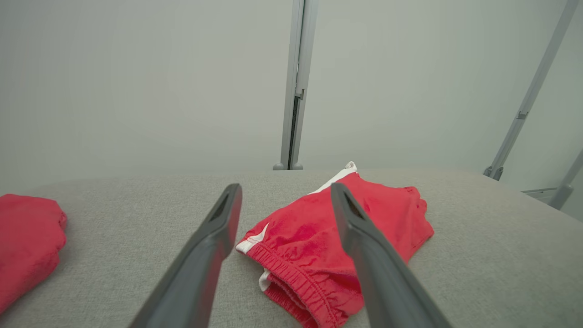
Query: In this picture, how far from the camera is pixel <533, 249>? No need to be exact.
Result: 30 cm
Query: distance from camera to pixel <399, 233>? No need to be exact.
Result: 27 cm
Query: Please verify whether the lens is less than 200 cm from pixel <515, 165>. (Y/N)
Result: Y
Query: What's the depth of pixel <462, 251> in this frame? No need to be exact.
Result: 29 cm
